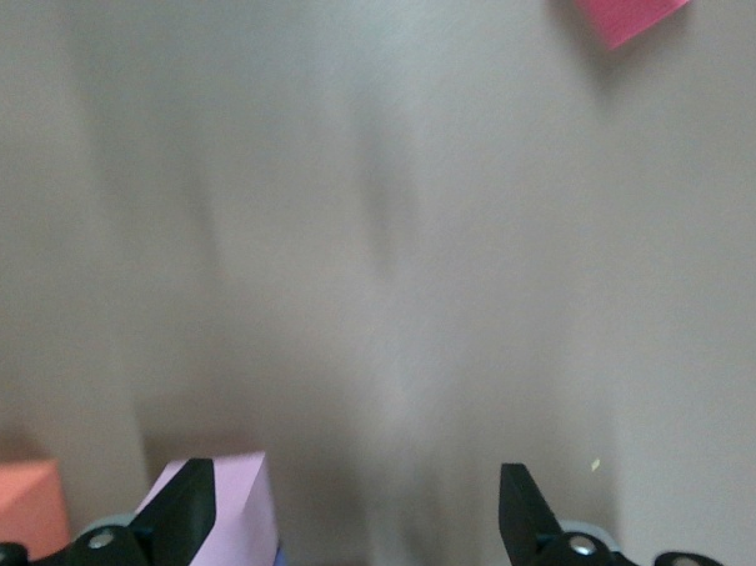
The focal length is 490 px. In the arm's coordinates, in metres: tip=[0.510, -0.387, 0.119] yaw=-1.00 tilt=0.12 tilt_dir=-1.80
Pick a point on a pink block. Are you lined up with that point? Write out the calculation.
Pink block: pixel (619, 19)
Spot straight below the gripper: (354, 373)
Gap right in the image ~ 0.136 m
Gap up in the image ~ 0.185 m
Image right, in the arm's axes = (cos(yaw), sin(yaw)) = (cos(-1.00), sin(-1.00)) = (0.540, -0.841)
Image up, in the arm's axes = (-sin(yaw), cos(yaw)) = (0.841, 0.540)
Move = gap right * image right + gap up * image up = 0.136 * (0.540, -0.841) + 0.185 * (0.841, 0.540) = (0.229, -0.014) m
Target = tip + move = (0.510, -0.387) + (0.229, -0.014) = (0.739, -0.401) m
Distance to move = sqrt(0.229**2 + (-0.014)**2) = 0.229 m
Lined up (within 0.02 m)? 0.229 >= 0.02, so no
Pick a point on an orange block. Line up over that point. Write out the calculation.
Orange block: pixel (25, 505)
Spot straight below the gripper: (354, 373)
Gap right in the image ~ -0.182 m
Gap up in the image ~ -0.060 m
Image right, in the arm's axes = (cos(yaw), sin(yaw)) = (cos(-1.00), sin(-1.00)) = (0.540, -0.841)
Image up, in the arm's axes = (-sin(yaw), cos(yaw)) = (0.841, 0.540)
Move = gap right * image right + gap up * image up = -0.182 * (0.540, -0.841) + (-0.060) * (0.841, 0.540) = (-0.149, 0.121) m
Target = tip + move = (0.510, -0.387) + (-0.149, 0.121) = (0.361, -0.266) m
Distance to move = sqrt((-0.149)**2 + 0.121**2) = 0.192 m
Lined up to begin with (within 0.02 m)? 0.192 >= 0.02, so no
